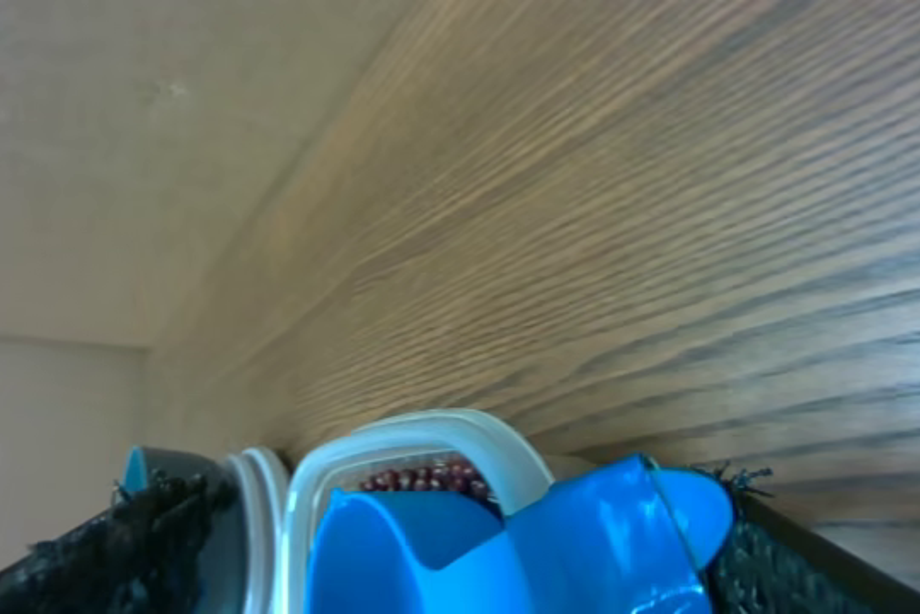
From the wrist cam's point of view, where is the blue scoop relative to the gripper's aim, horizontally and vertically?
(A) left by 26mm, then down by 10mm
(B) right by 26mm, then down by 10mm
B
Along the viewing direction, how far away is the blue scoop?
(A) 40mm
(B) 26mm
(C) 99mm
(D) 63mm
C
